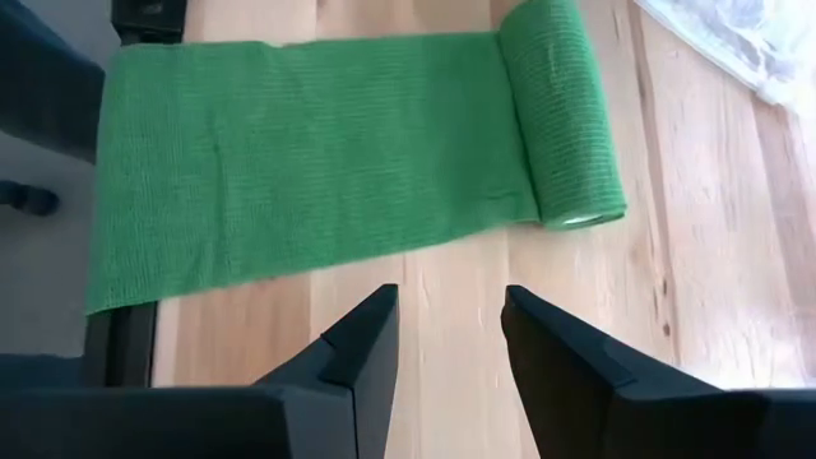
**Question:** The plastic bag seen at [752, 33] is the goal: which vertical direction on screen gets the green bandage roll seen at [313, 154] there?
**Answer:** Up.

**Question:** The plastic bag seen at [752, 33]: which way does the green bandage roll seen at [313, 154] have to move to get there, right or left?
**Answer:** Right.

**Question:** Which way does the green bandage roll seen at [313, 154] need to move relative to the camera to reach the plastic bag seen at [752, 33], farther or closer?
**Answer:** Farther.

